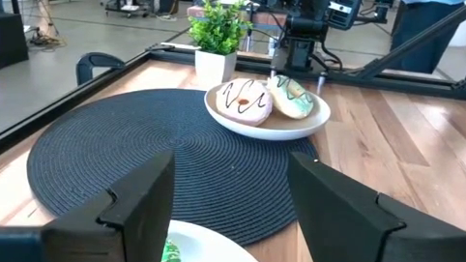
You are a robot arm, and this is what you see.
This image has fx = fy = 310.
Q: Homework: given the wrist camera view, must the robot's hand move up or down to point directly at the green donut seen at <170, 259>?
A: down
Q: Looking at the gripper, is the small pink-iced donut seen at <243, 96> off to its left or its right?
A: right
Q: Sideways adjustment for the cream plate seen at <267, 132>? (in cm)
A: 6.5 right
Q: What's the distance to the small pink-iced donut seen at <243, 96> from the camera position? (in cm)
A: 48.9
Q: How much reach is still needed along the approach axis to get level with the cream plate seen at <267, 132>? (in cm)
A: 29.1
Q: So is the green donut seen at <170, 259> left of the fingers, or right of them?
A: left
